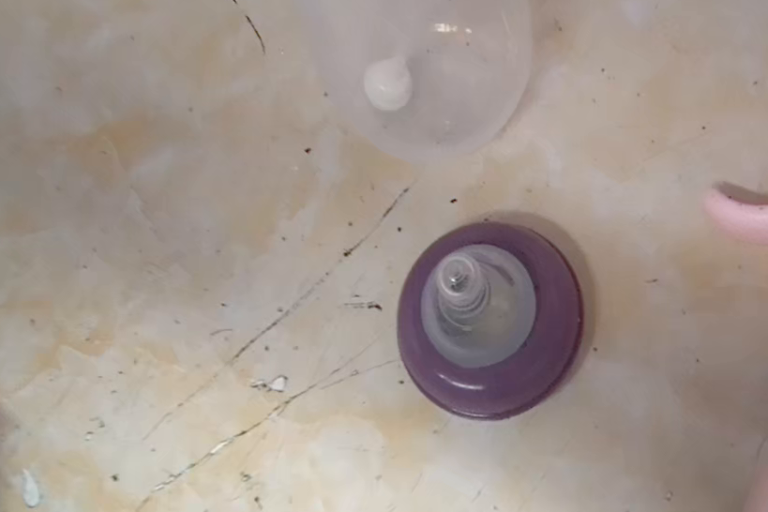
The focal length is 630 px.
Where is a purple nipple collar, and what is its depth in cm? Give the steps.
Location: (489, 321)
Endpoints: (490, 221), (490, 419)
Apparent size = 419 - 221 = 198 px
True size ~ 6.5 cm
Depth = focal length * true size / apparent size = 630 * 6.5 / 198 = 20.7 cm
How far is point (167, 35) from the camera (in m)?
0.311
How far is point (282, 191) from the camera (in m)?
0.272
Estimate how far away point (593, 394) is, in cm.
22.1
